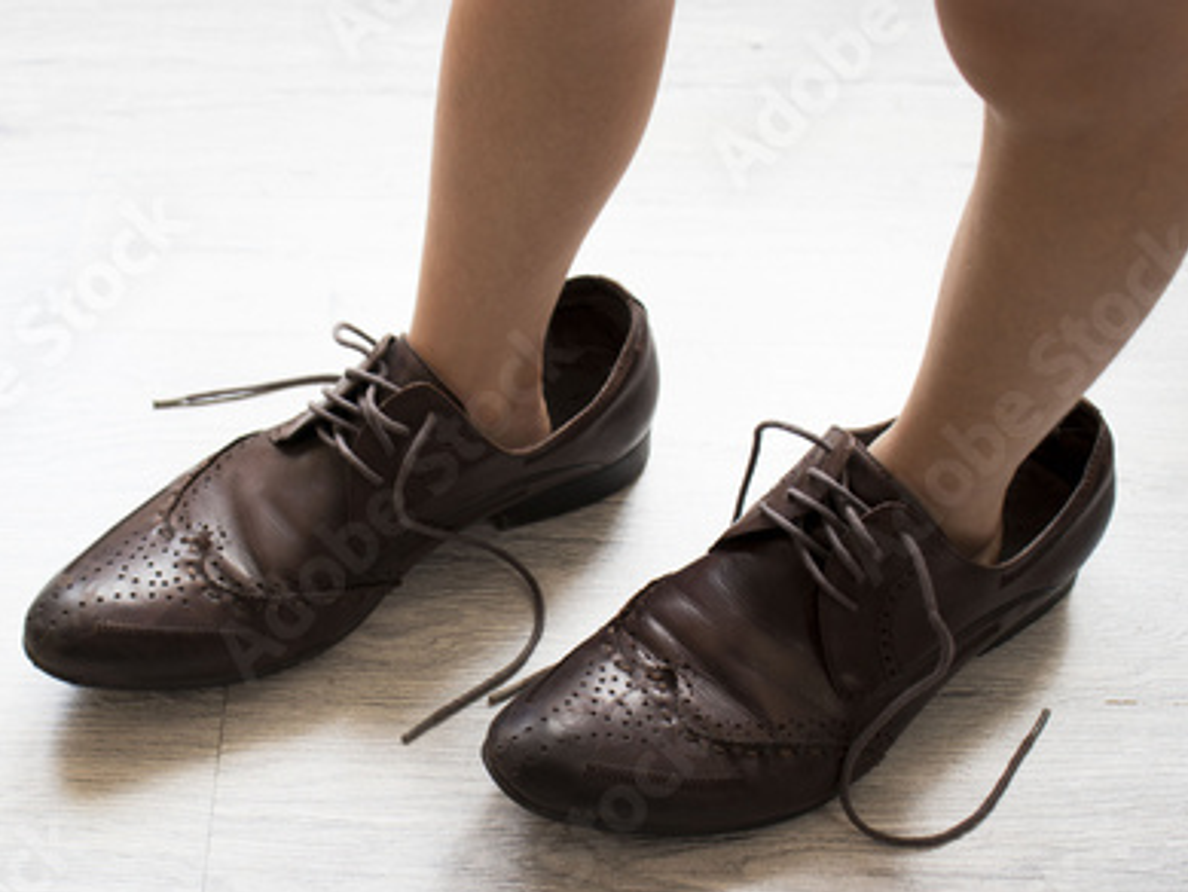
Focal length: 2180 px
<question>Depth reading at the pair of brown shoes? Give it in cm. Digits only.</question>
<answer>82.3</answer>
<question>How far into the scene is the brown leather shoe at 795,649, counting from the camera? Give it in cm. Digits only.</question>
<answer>82.0</answer>
